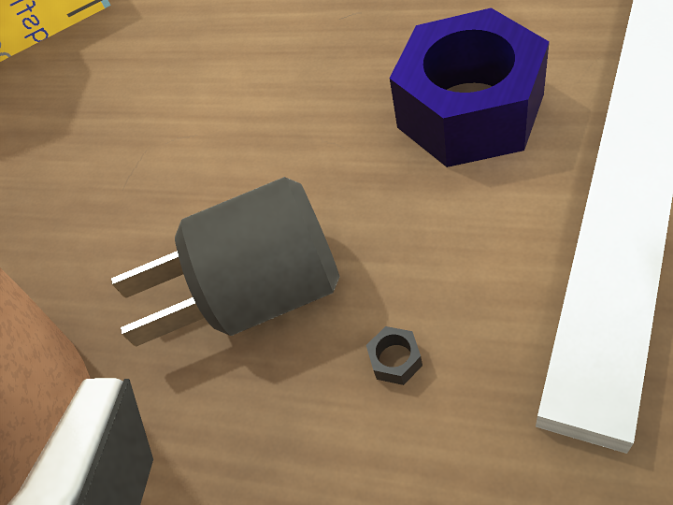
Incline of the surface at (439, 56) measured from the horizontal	90 degrees
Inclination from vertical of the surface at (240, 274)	46 degrees
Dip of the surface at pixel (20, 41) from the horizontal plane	90 degrees
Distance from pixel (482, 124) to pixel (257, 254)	5.9 centimeters
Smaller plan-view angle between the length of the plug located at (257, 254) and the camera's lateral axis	20 degrees
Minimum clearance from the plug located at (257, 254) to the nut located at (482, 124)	3.3 centimeters
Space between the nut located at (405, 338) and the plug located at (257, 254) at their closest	1.3 centimeters
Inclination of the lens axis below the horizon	56 degrees
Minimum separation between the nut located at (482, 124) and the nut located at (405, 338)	4.6 centimeters
